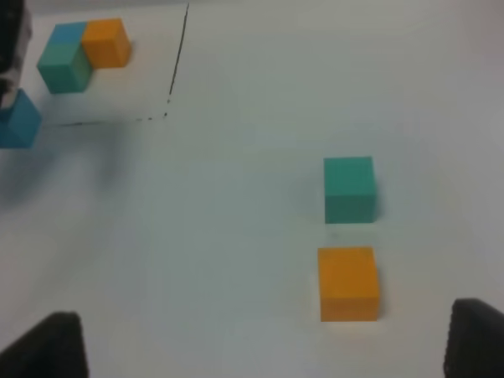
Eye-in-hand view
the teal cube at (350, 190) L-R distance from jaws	9 cm to the right
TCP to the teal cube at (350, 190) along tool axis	26 cm
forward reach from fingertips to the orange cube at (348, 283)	20 cm
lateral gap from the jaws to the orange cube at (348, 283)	7 cm to the right
